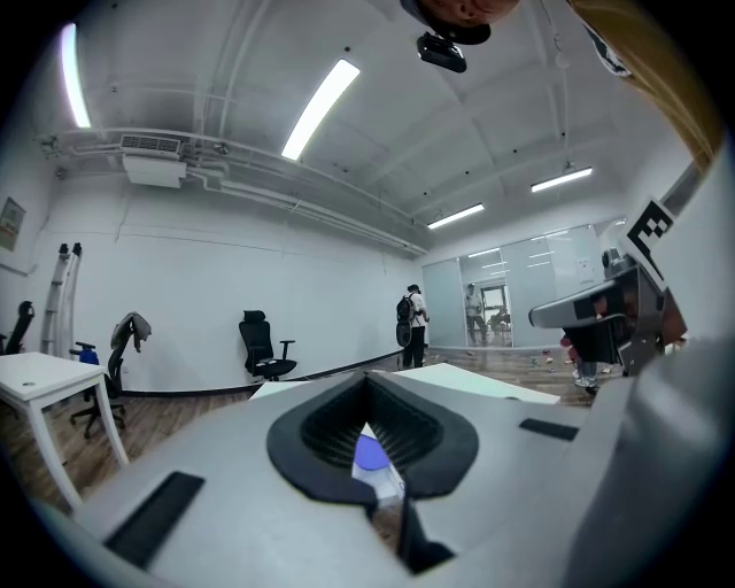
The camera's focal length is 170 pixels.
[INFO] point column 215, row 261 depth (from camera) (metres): 1.9
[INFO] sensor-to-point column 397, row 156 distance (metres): 2.4
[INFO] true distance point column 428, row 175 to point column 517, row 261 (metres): 2.7
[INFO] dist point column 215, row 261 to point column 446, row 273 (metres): 4.8
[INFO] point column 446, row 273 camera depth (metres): 4.4
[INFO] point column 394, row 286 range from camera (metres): 4.4
